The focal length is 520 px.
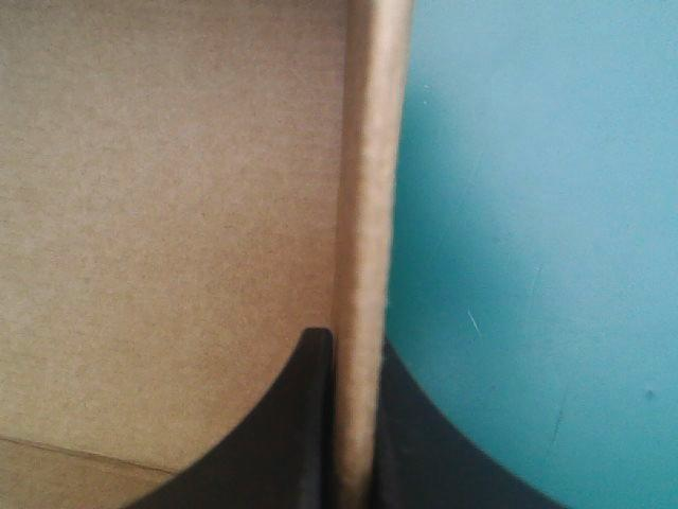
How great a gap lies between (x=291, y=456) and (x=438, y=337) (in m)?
0.18

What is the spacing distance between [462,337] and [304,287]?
105 millimetres

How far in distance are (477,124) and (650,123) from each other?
0.07m

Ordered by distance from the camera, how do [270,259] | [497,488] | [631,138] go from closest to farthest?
[497,488], [270,259], [631,138]

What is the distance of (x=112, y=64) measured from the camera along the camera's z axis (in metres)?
0.16

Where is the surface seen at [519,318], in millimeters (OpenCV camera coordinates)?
(80, 39, 231)

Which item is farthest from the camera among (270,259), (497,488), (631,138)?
(631,138)

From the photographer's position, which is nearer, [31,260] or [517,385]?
[31,260]

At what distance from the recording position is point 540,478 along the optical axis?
23.2 centimetres

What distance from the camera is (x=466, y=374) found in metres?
0.24

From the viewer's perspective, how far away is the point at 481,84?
230mm

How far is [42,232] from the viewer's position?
169mm

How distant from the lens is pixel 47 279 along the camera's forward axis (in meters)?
0.17

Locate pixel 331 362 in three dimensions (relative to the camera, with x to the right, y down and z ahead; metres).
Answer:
(-0.001, 0.027, 0.106)

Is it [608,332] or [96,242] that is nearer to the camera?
[96,242]

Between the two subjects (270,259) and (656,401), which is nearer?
(270,259)

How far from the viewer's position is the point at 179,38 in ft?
0.50

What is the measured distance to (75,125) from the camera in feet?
0.53

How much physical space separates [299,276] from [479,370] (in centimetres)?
11.7

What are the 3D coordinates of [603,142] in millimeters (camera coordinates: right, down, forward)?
(111, -36, 221)

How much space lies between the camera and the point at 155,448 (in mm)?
178

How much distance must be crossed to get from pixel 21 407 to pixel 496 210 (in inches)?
7.77

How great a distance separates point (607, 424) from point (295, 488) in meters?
0.21
